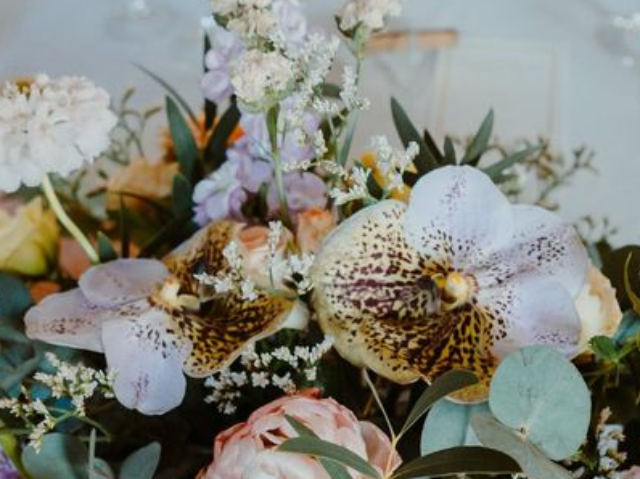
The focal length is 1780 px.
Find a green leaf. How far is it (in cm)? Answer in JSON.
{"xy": [457, 463], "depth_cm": 72.4}
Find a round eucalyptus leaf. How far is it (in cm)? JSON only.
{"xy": [542, 399], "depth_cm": 72.7}
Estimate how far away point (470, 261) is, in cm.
79.3
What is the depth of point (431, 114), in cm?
130.9
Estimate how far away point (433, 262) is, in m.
0.795
